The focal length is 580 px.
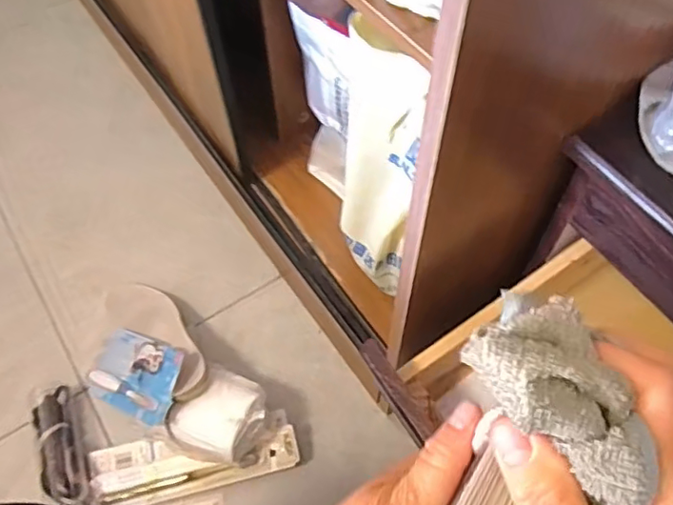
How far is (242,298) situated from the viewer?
2.687 ft

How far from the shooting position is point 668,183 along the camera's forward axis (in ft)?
1.251

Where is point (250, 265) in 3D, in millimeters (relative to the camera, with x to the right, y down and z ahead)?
(-124, 18, 849)

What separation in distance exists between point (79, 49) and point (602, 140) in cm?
106.2

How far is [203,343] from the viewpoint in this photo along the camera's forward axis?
0.777 m

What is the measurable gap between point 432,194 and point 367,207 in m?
0.273

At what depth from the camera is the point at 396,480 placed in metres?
0.233

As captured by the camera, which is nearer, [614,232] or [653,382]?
[653,382]

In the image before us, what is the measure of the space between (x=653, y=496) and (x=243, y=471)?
59.0 centimetres

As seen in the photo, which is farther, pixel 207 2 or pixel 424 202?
pixel 207 2

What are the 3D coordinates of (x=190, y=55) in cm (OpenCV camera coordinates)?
(-18.0, -24.4, 73.0)

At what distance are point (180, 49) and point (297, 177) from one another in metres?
0.221

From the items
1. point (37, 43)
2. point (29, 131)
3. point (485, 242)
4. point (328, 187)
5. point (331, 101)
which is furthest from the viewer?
point (37, 43)

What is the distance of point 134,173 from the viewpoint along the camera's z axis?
0.954m

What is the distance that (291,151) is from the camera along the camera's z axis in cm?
84.2

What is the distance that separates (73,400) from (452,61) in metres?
0.678

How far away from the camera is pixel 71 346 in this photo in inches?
31.35

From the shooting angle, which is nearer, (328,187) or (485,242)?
(485,242)

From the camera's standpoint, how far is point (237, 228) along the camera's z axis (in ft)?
2.900

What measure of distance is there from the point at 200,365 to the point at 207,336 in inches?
3.54

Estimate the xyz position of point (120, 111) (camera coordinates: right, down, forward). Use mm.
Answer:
(-395, -257, 1082)

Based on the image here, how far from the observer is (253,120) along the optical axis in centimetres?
74.0

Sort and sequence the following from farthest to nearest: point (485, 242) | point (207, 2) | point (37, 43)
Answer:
point (37, 43) → point (207, 2) → point (485, 242)
